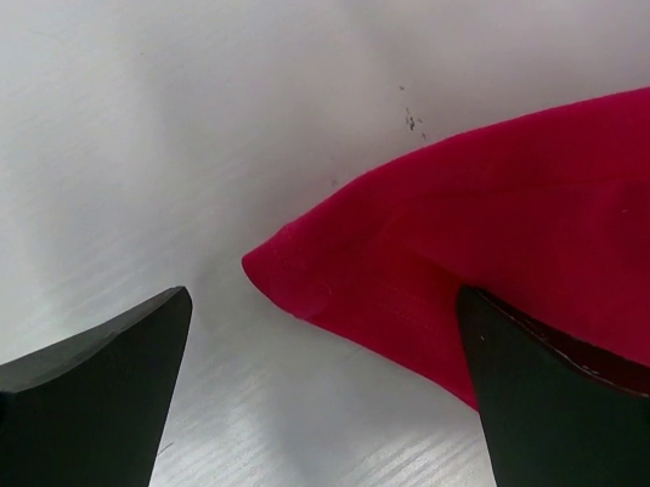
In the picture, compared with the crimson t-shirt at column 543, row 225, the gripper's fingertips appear lower.
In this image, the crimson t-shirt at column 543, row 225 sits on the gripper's right.
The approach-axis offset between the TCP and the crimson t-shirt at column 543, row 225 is 1.5 centimetres.
